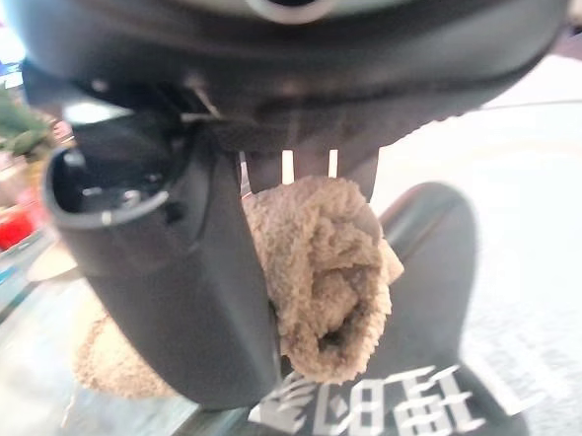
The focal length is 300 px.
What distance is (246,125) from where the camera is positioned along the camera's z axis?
5.9 centimetres

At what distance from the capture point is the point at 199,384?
74 mm

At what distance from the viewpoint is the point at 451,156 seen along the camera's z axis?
24.0 centimetres

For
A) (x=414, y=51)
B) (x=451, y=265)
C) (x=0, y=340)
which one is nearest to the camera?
(x=414, y=51)

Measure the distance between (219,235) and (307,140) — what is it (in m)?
0.03

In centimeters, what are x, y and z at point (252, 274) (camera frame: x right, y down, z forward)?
(-0.9, 1.4, 7.0)

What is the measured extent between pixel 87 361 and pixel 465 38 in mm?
140

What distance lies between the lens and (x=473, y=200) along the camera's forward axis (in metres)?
0.18

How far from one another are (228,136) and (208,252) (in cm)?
2.4

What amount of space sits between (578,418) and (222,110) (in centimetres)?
12.1

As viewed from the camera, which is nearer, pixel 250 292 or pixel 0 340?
pixel 250 292

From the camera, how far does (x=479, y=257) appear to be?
0.15m

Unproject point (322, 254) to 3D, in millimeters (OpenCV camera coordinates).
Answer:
(8, 10, 82)

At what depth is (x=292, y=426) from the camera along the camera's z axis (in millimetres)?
111

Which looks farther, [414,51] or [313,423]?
[313,423]

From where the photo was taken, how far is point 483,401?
93 millimetres

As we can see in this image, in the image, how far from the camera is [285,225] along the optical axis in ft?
0.27

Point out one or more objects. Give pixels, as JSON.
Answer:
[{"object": "cloth", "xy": [326, 274]}]
